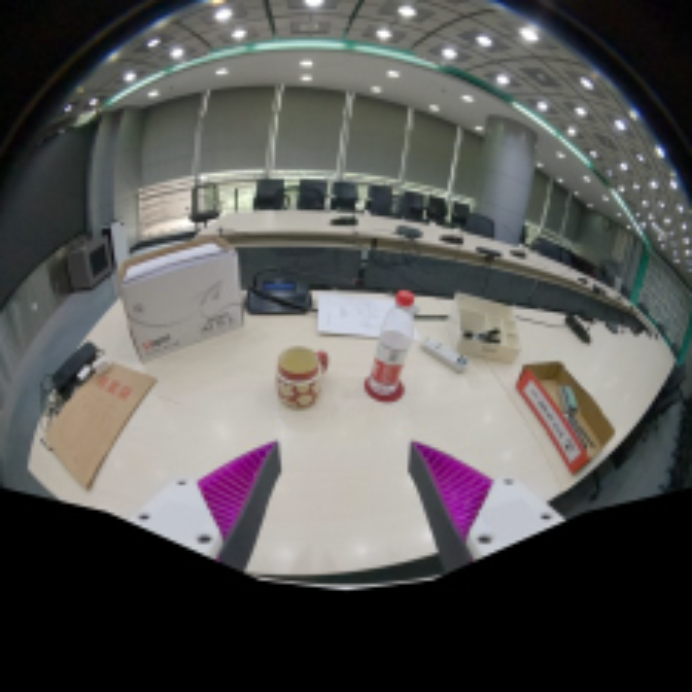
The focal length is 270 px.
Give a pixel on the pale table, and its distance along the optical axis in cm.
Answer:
(341, 464), 43.1 cm

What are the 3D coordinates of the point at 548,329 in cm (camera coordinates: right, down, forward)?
(93.9, -7.3, 100.2)

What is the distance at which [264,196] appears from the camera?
13.332 ft

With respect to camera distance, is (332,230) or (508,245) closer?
(332,230)

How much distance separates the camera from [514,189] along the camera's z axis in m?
3.269

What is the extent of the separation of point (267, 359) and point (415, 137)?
597.8 centimetres

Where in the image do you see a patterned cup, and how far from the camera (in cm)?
(301, 378), 47.4 cm

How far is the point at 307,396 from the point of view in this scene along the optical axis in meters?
0.502

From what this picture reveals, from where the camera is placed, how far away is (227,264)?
58.5 cm

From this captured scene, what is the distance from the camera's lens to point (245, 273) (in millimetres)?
2028

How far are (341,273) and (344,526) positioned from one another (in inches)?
87.48

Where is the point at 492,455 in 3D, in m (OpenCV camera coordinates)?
(0.298, 0.228, 0.462)

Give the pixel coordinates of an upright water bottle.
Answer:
(390,347)

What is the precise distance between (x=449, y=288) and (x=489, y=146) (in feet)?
10.945

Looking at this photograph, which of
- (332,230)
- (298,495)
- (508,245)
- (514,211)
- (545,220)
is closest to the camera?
(298,495)

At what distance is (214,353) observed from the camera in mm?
617

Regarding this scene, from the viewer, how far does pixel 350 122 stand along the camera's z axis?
3.841 metres

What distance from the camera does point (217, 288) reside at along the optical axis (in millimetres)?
601

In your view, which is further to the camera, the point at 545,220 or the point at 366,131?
the point at 545,220

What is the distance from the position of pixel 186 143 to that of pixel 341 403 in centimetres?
535.7
